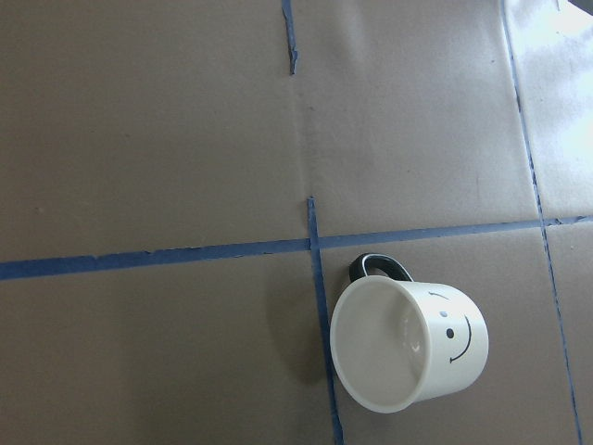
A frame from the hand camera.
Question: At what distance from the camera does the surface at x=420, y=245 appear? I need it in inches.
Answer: 17.2 in

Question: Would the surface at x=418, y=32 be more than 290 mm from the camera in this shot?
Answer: Yes

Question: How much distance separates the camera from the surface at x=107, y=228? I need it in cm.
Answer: 26.1 cm

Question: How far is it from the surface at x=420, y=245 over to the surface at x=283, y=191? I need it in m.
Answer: 0.170 m

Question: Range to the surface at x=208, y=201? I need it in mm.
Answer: 304 mm

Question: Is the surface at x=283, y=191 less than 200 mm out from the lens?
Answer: No

